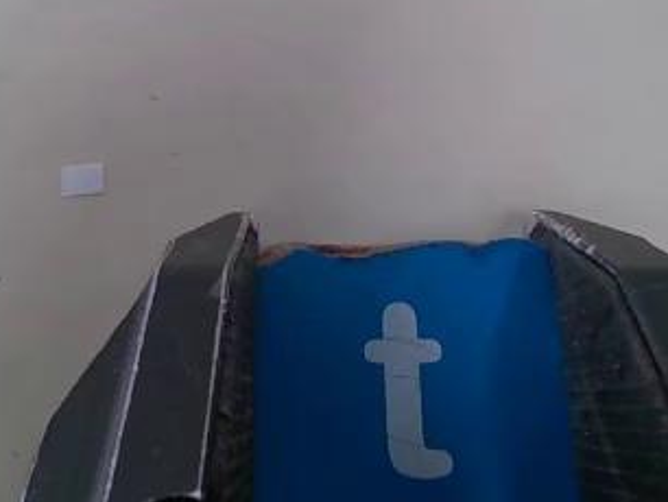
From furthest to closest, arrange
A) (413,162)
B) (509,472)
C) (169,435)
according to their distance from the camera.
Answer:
(413,162)
(509,472)
(169,435)

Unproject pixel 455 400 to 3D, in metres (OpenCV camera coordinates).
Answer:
(0.012, 0.015, 0.093)

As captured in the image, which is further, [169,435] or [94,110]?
[94,110]

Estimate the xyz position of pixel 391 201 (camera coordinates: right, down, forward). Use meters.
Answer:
(0.007, -0.007, 0.115)

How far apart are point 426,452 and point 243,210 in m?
0.039

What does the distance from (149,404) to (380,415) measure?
3.3cm

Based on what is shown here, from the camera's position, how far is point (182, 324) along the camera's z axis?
2.97 inches

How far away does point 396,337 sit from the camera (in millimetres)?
95

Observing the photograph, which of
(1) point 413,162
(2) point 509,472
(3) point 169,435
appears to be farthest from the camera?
(1) point 413,162

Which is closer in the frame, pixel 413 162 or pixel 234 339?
pixel 234 339

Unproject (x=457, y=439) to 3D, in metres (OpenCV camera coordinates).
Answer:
(0.012, 0.019, 0.091)

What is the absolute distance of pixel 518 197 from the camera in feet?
0.386

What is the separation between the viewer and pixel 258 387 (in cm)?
9.3

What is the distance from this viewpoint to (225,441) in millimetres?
70

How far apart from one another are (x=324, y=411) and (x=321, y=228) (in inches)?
1.10

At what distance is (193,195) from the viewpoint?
0.366 feet

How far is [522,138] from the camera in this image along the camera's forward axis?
120 millimetres

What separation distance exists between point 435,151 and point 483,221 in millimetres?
11

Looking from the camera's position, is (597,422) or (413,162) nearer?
(597,422)

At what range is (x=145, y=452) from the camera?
6.3cm

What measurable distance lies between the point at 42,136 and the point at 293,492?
0.057m

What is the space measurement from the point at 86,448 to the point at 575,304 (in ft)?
0.171

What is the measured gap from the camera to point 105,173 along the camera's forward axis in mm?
111
